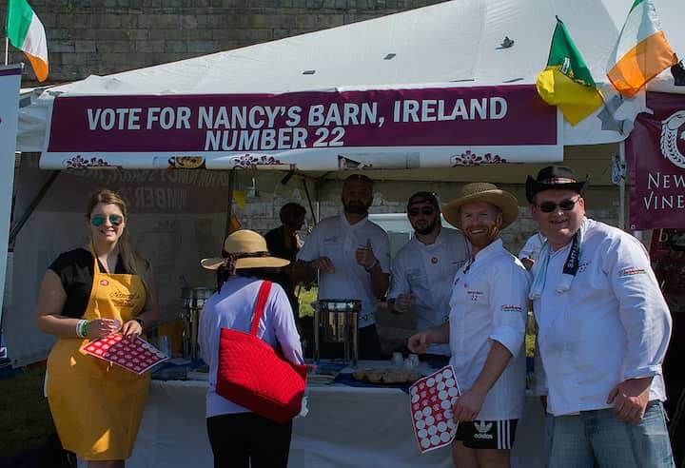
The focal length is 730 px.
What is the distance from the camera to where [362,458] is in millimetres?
3867

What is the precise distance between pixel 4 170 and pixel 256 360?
1636 millimetres

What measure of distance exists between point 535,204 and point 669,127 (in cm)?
112

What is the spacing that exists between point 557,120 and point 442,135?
1.82ft

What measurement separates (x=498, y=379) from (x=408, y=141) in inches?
55.5

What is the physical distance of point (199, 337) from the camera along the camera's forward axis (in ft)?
10.2

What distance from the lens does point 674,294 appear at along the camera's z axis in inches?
178

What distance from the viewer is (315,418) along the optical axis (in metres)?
3.88

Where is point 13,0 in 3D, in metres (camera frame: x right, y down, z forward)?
(-1.72, -1.22, 3.82)

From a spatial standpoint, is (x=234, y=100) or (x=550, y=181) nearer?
(x=550, y=181)

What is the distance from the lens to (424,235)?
438 cm

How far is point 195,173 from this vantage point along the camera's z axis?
22.2 ft

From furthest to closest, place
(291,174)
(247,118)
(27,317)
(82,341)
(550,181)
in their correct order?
(291,174)
(27,317)
(247,118)
(82,341)
(550,181)

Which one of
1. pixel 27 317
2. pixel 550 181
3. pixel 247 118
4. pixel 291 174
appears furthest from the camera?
pixel 291 174

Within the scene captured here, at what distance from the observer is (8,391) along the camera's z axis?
693 centimetres

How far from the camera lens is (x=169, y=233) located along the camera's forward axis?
6125mm

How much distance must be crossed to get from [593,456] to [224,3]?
680 inches

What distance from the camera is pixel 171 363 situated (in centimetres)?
409

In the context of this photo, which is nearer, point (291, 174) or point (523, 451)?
point (523, 451)

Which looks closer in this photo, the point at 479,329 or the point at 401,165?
the point at 479,329

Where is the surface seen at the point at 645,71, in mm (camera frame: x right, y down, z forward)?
(1351, -723, 3256)

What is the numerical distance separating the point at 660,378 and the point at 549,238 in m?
0.61

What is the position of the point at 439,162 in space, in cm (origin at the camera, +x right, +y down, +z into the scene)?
(48, -36, 365)
